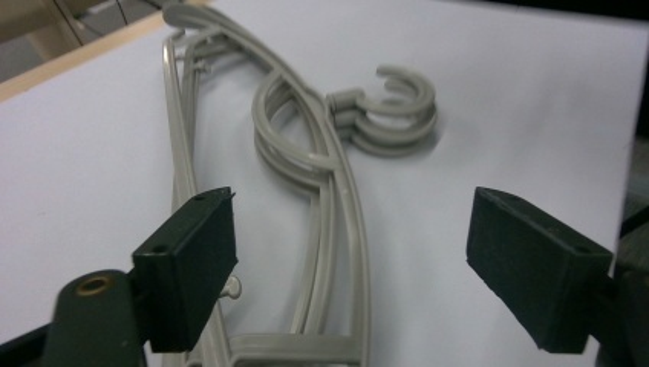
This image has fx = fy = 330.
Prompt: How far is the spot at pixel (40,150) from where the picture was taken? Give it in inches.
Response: Approx. 10.6 in.

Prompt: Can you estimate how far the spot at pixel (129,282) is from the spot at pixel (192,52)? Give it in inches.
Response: Approx. 12.2 in.

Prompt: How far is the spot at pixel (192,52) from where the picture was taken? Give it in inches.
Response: Approx. 12.7 in.

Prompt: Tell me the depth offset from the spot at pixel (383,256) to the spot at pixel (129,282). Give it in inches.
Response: Approx. -5.0 in.

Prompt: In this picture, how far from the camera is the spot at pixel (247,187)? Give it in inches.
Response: Approx. 9.1 in.

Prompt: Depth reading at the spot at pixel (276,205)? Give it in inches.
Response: Approx. 8.6 in.

